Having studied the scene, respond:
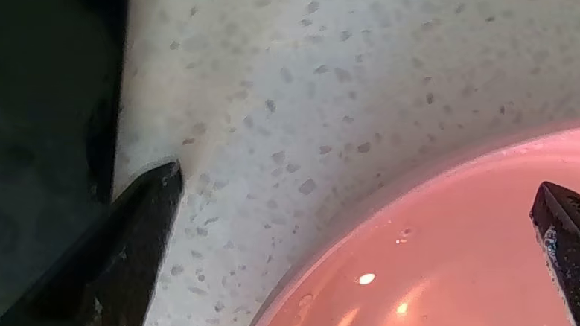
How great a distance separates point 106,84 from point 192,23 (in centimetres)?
2.5

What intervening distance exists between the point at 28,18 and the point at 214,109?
44mm

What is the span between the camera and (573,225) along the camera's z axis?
3.98 inches

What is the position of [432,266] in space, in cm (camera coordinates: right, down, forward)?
(4.6, 3.3, 15.2)

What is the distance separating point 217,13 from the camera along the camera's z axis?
0.120 metres

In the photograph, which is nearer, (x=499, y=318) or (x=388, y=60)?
(x=388, y=60)

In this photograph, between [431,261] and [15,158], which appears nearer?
[15,158]

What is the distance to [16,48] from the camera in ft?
0.373

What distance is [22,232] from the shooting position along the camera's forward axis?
0.416ft

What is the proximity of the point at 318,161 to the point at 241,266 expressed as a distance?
40 millimetres

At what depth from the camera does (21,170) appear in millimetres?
122

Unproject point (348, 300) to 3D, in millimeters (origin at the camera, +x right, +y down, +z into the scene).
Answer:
(19, 44, 153)

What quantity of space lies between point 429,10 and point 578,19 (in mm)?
47

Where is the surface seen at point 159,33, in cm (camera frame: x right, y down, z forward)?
(-3.0, -3.0, 12.0)

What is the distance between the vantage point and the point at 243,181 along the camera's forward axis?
138 millimetres

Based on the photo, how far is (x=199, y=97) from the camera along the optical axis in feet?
0.415

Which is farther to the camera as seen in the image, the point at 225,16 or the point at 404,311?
the point at 404,311

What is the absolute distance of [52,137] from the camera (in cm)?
12.1

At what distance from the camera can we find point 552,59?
0.141m

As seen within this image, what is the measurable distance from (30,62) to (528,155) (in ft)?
0.445

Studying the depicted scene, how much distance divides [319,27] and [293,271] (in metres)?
0.070
